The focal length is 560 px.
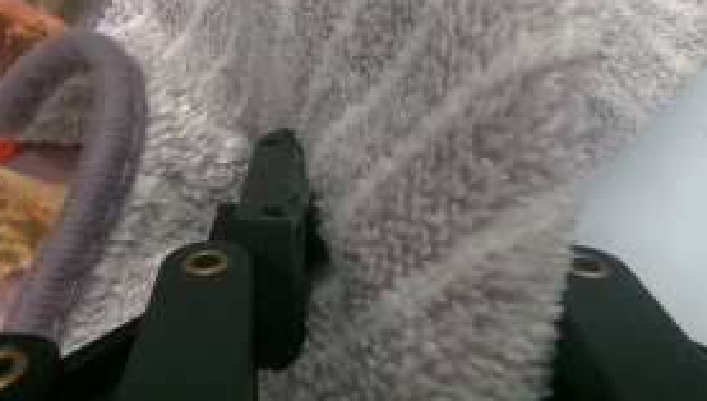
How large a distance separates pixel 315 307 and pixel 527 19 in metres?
0.050

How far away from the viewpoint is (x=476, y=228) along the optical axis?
0.213 feet

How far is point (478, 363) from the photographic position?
0.065 m

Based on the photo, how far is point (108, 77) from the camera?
0.324ft

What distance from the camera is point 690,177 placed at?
0.151 m

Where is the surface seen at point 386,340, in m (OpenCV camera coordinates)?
(0.004, 0.018, 0.072)

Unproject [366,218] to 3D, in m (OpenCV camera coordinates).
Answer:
(0.002, 0.002, 0.078)

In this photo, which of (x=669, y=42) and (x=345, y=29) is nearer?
(x=345, y=29)

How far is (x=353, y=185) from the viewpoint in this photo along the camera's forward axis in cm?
8.1

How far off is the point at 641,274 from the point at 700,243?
0.73 inches

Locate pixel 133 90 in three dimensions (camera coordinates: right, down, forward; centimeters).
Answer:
(-4.1, -2.0, 9.9)

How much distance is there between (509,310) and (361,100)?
3.6cm

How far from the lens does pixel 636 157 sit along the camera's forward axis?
0.500 feet

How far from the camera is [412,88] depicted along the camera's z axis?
0.073 m

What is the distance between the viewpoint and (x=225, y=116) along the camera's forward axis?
0.108 m

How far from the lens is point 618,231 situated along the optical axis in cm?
14.3

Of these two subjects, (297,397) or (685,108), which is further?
(685,108)

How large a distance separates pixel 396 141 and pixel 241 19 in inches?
2.01

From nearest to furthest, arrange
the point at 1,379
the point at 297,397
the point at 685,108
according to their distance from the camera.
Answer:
1. the point at 1,379
2. the point at 297,397
3. the point at 685,108

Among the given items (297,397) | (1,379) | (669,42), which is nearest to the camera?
(1,379)

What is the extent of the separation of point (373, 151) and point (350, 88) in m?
0.012

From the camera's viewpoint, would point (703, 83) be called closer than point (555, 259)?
No

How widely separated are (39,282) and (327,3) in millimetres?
66
